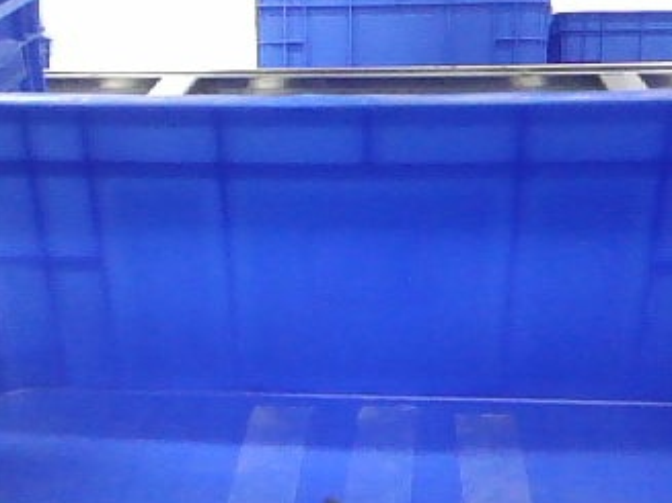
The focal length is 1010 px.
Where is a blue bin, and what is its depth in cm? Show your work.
Pixel: (457, 23)
Endpoints: (258, 26), (550, 21)
Span in pixels = sqrt((550 - 258)**2 + (26 - 21)**2) = 292 px
Actual span ~ 42.0 cm
Distance from the camera = focal length * actual span / span in pixels = 1010 * 42.0 / 292 = 145.3 cm
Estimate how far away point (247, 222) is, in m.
0.491
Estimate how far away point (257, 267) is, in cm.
50.1
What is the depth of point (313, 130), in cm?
46.7
